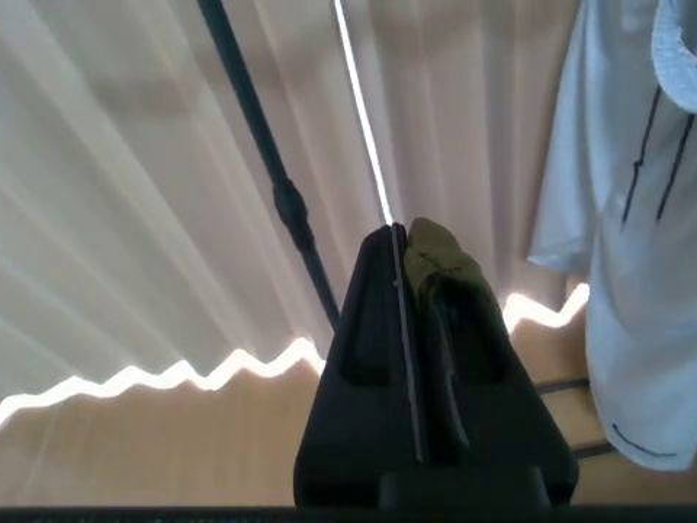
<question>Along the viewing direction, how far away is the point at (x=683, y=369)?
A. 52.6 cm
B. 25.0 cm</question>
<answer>A</answer>
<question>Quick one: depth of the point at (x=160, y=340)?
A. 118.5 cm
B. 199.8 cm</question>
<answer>A</answer>
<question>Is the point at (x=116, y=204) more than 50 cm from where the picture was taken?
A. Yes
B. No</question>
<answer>A</answer>
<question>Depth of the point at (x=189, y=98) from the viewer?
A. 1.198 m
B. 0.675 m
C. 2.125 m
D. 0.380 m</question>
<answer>B</answer>
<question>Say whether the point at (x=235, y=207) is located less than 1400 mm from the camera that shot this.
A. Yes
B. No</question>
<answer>A</answer>
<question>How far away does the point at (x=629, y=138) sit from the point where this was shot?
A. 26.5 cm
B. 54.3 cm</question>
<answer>B</answer>
